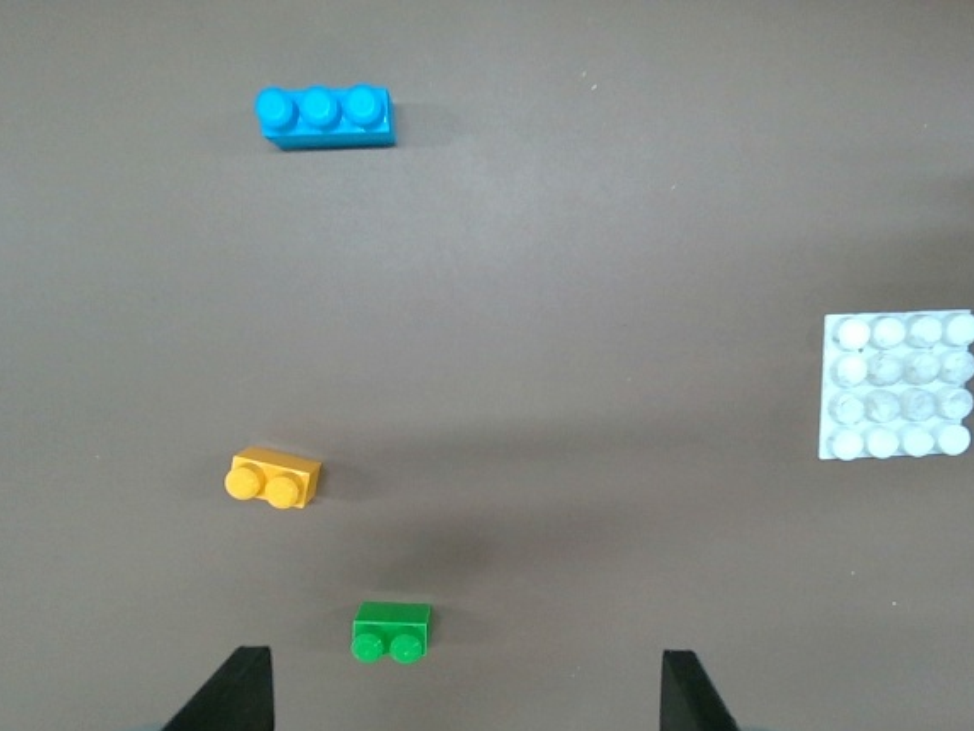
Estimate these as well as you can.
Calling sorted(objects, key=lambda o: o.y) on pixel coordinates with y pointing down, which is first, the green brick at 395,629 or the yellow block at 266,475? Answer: the yellow block
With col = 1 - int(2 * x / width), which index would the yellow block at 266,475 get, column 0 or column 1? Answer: column 1
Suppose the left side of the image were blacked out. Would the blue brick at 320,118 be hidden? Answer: yes
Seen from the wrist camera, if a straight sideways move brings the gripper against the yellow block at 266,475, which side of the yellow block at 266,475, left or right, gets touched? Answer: right
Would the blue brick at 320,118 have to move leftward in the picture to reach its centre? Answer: no
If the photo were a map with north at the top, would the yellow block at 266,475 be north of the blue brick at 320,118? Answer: no
